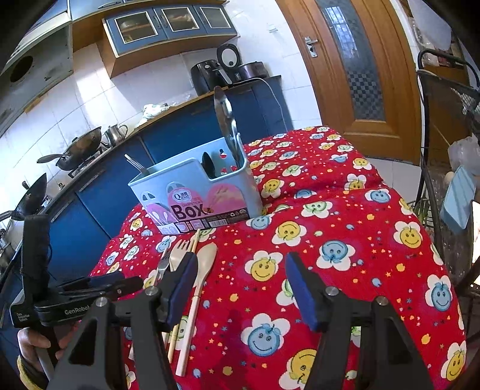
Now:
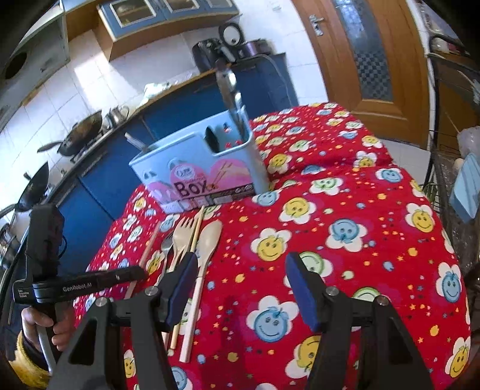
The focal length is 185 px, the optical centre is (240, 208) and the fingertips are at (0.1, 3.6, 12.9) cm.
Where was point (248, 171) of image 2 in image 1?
[242, 196]
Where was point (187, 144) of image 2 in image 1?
[185, 168]
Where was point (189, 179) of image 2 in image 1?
[186, 202]
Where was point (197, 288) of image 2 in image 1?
[193, 306]
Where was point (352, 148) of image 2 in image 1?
[343, 171]
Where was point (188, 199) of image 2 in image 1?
[185, 222]
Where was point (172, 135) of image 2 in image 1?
[170, 159]
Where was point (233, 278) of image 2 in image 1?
[228, 297]
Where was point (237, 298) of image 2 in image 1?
[232, 315]
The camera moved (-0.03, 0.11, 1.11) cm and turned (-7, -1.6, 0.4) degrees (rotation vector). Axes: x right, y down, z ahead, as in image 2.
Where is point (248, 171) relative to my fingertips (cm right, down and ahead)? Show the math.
In image 1: (242, 196)
Lens distortion: small
With the camera's turn undone = (242, 196) rotated by (7, 1.6, -0.4) degrees = (247, 173)
Disparity in y = 173 - 171 = 2 px, too small to triangulate
Depth by eye ≈ 22.6 cm
Right of the camera = (x - centre x) × depth / focal length = (248 - 240) × 22.6 / 185 = 1.0 cm
Down from the camera = (y - centre y) × depth / focal length = (171 - 208) × 22.6 / 185 = -4.5 cm
Offset = (right, down, depth) - fingertips = (1.0, -4.5, 22.6) - (0.1, 3.6, 12.9) = (0.9, -8.1, 9.7) cm
Between the fingers? no
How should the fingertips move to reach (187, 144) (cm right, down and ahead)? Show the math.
In image 1: (185, 168)
Lens distortion: small
With the camera's turn undone = (185, 168) rotated by (7, 1.6, -0.4) degrees = (188, 144)
Disparity in x = 188 - 187 = 1 px, too small to triangulate
Depth by eye ≈ 20.4 cm
Right of the camera ≈ -6.4 cm
Down from the camera ≈ -7.7 cm
Offset = (right, down, depth) - fingertips = (-6.4, -7.7, 20.4) - (0.1, 3.6, 12.9) = (-6.5, -11.3, 7.5) cm
Between the fingers? no
